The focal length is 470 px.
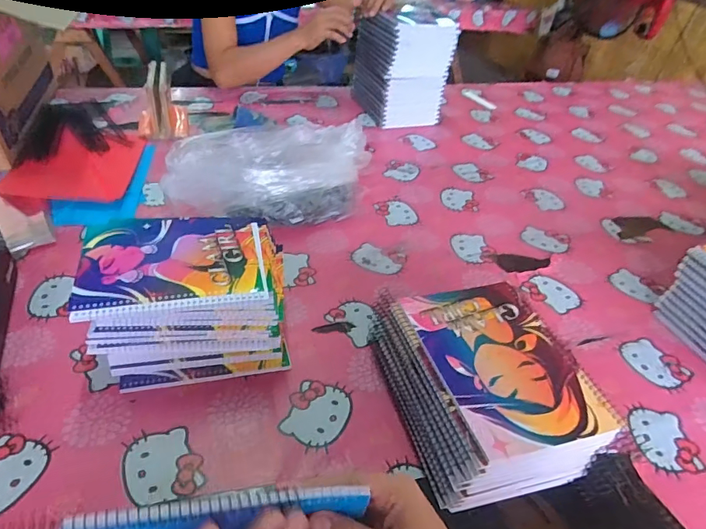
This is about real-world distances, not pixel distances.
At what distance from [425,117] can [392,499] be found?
1.031 meters

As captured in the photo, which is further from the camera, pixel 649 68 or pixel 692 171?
pixel 649 68

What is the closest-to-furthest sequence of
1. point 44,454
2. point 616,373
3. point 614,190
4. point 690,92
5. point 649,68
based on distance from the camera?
point 44,454 < point 616,373 < point 614,190 < point 690,92 < point 649,68

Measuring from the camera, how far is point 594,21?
6.862 feet

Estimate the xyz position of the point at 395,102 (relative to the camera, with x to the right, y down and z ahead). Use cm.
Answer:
(9.9, -38.7, 113.4)

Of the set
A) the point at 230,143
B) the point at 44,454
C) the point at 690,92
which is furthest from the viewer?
the point at 690,92

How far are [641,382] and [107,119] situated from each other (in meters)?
1.124

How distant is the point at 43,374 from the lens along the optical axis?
51.8 cm

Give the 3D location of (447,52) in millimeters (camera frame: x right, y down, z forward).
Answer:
(214, -489, 1106)

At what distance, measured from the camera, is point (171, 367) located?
21.41 inches

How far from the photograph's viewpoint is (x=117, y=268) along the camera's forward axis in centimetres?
50.8

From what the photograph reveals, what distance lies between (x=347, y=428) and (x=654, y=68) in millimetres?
2309

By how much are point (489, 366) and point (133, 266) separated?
1.306 feet

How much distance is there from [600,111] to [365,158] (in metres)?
0.939

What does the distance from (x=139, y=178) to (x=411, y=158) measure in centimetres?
57.0

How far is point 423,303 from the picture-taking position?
53.5cm

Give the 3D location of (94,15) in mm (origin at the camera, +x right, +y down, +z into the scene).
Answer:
(-1053, -1010, 1850)

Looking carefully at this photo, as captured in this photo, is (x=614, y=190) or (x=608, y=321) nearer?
(x=608, y=321)

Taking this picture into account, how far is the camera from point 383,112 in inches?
45.11

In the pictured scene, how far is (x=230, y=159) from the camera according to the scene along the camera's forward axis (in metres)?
0.725

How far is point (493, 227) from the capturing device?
34.59 inches

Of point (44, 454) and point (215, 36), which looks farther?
point (215, 36)

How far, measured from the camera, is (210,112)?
113.2cm
